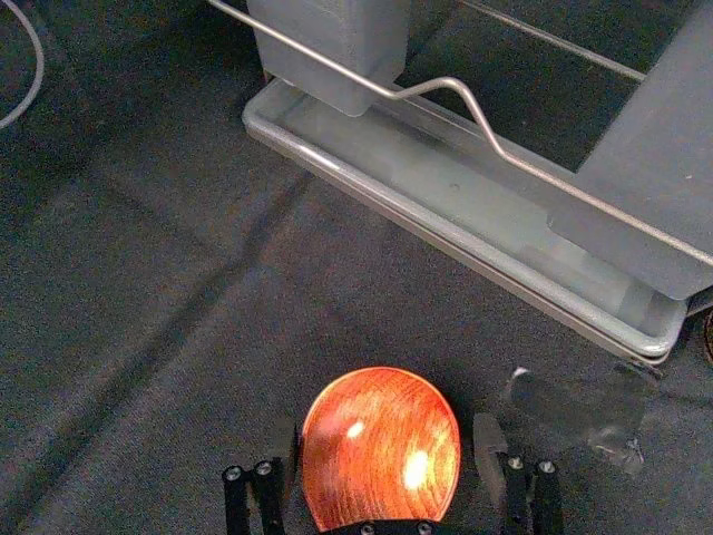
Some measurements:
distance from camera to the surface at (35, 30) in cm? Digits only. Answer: 29.7
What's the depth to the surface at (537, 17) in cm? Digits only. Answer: 30.3
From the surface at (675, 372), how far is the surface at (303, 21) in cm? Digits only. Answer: 22.2
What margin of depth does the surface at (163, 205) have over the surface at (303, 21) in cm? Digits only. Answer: 7.1
